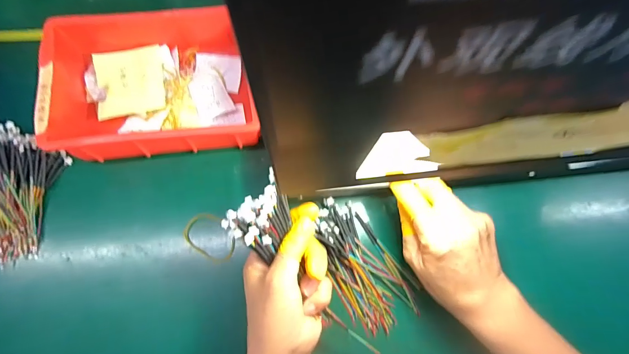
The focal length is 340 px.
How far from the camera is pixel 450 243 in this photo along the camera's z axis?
0.253 m

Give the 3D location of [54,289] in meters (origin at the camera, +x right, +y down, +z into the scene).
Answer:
(-0.256, 0.111, 0.332)

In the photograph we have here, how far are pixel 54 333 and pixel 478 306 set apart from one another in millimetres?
390

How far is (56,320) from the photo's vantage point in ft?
1.078

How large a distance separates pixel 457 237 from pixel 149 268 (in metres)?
0.288

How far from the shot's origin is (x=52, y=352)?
0.323 meters

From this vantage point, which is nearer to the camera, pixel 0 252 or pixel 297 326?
pixel 297 326

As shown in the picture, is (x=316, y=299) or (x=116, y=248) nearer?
(x=316, y=299)

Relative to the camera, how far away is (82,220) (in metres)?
0.344

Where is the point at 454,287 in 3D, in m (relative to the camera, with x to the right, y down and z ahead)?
(0.110, 0.087, 0.266)

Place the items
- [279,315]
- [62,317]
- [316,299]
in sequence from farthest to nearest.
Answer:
1. [62,317]
2. [316,299]
3. [279,315]

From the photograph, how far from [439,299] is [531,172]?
15.2cm

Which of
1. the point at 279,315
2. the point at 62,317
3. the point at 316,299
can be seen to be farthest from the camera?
the point at 62,317

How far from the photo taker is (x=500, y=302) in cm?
27.3

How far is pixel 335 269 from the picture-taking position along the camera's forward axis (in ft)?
1.089

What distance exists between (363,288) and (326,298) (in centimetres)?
5.7

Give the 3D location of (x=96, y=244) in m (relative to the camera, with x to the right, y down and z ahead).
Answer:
(-0.221, 0.068, 0.341)

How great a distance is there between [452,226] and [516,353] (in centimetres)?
11.8

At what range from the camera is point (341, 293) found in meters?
0.330

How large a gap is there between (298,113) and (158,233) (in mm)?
214

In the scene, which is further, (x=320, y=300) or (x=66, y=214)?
(x=66, y=214)

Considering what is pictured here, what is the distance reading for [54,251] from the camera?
0.339 meters

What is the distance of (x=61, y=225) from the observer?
34.3cm
